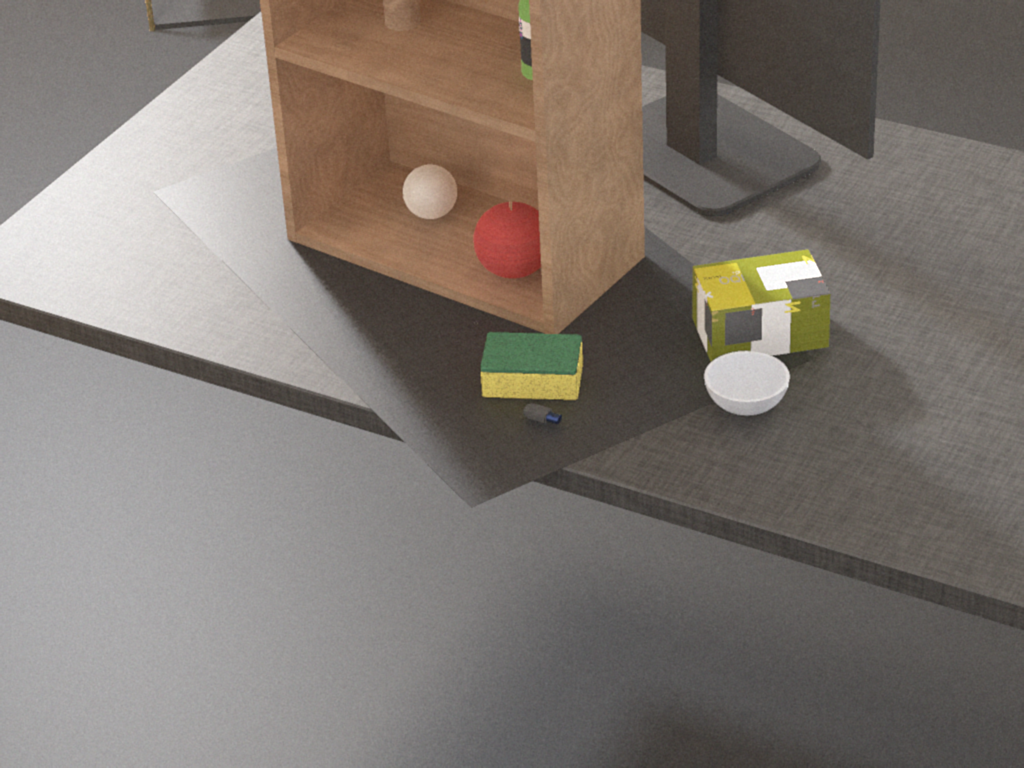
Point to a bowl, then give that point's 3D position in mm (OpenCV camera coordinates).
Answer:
[746,382], at (224, -1, 2489)

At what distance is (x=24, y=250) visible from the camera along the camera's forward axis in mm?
2743

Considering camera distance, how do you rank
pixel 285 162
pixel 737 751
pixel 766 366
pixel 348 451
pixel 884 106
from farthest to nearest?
pixel 884 106 > pixel 348 451 > pixel 737 751 > pixel 285 162 > pixel 766 366

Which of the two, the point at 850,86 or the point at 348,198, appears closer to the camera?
the point at 850,86

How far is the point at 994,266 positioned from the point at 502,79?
0.542 meters

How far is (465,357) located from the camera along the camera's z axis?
2.554 m

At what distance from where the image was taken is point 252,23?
311.8cm

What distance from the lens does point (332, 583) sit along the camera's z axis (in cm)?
324.7

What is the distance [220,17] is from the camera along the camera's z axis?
4416mm

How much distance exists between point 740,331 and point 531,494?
35.61 inches

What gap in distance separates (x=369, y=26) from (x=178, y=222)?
12.74 inches

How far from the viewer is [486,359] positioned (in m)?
2.488

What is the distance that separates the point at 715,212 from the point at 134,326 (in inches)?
24.26

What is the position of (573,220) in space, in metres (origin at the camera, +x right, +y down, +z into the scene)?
(0.060, -0.159, 2.531)

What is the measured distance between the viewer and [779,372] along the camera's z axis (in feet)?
8.108

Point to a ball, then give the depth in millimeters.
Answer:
(430, 191), 2695 millimeters

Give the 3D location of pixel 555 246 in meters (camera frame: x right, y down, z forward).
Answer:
(0.042, -0.133, 2.518)

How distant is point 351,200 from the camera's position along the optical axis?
2770 mm

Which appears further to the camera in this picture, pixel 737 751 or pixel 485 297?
pixel 737 751
